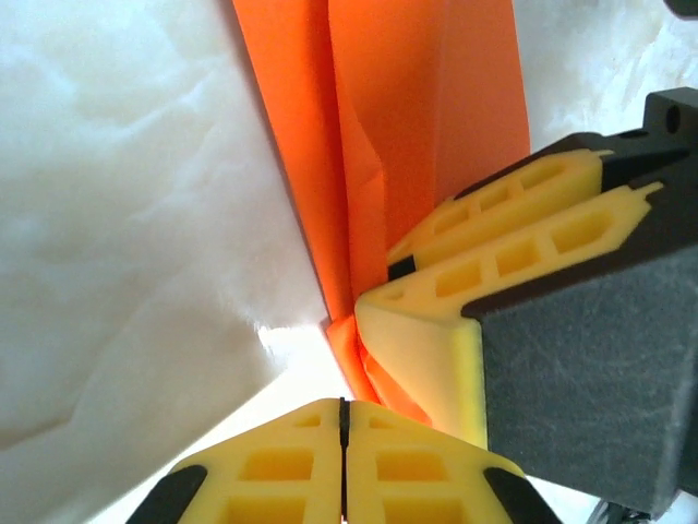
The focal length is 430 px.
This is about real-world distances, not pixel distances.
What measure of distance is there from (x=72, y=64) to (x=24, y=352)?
0.048m

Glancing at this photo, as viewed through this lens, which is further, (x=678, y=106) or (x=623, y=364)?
(x=678, y=106)

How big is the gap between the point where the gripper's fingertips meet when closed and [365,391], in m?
0.029

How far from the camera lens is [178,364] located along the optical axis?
89mm

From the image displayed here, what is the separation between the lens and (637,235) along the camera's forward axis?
0.067 metres

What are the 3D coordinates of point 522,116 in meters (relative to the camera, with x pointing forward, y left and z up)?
(0.147, -0.062, 0.052)

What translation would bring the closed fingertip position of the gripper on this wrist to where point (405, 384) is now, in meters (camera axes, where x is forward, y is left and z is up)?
(0.003, -0.013, 0.007)

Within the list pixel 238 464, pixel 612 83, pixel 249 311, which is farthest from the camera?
pixel 612 83

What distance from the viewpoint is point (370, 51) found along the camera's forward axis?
0.337 ft

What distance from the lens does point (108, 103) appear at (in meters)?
0.072

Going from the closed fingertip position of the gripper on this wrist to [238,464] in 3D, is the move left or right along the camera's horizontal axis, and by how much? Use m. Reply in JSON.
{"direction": "left", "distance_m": 0.016}

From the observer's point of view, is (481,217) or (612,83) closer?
(481,217)

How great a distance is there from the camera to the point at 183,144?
0.267ft

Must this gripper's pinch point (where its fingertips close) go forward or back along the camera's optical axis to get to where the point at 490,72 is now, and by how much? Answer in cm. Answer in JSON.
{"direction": "forward", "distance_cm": 3.9}

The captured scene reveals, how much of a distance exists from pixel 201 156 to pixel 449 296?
0.056 meters

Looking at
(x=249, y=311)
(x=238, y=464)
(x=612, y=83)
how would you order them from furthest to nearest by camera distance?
(x=612, y=83)
(x=249, y=311)
(x=238, y=464)

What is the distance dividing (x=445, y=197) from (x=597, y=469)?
8.0cm

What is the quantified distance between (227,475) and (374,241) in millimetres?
60

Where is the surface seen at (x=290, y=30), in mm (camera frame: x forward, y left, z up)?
(87, 11, 48)

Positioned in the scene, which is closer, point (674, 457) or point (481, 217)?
point (674, 457)

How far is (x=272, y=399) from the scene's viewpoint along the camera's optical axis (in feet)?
0.346

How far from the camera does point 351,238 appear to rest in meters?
0.106

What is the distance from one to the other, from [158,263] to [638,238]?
0.273ft

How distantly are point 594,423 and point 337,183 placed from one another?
2.82 inches

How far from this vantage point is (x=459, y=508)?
57 mm

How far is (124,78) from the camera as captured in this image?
73 millimetres

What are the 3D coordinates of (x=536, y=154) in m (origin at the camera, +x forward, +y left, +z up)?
(0.117, -0.053, 0.030)
